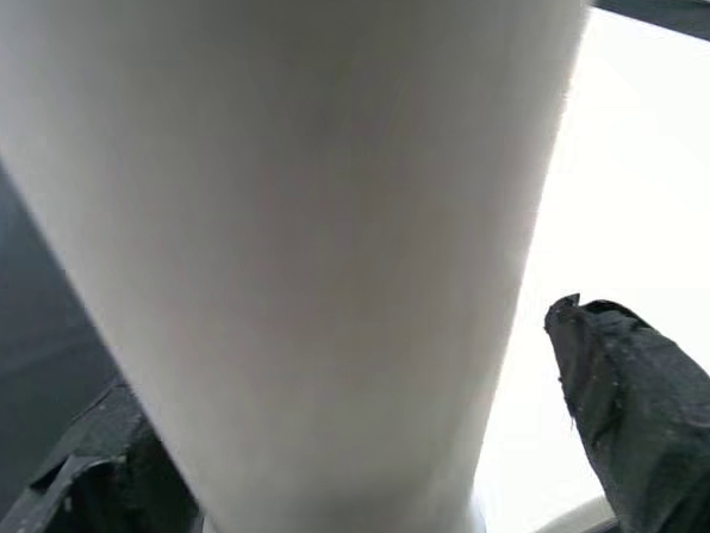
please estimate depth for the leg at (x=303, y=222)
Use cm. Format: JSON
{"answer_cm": 4.2}
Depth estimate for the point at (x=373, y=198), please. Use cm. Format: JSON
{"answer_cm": 4.2}
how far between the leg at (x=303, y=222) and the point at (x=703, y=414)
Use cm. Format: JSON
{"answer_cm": 5.8}
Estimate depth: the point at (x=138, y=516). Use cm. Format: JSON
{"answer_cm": 6.3}
